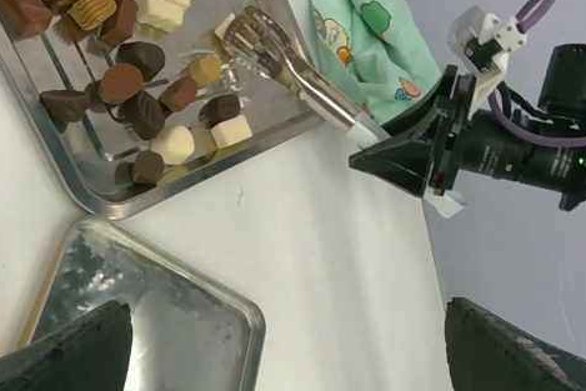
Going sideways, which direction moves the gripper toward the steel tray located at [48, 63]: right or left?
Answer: left
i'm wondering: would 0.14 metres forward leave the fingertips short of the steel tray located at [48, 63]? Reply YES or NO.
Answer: YES
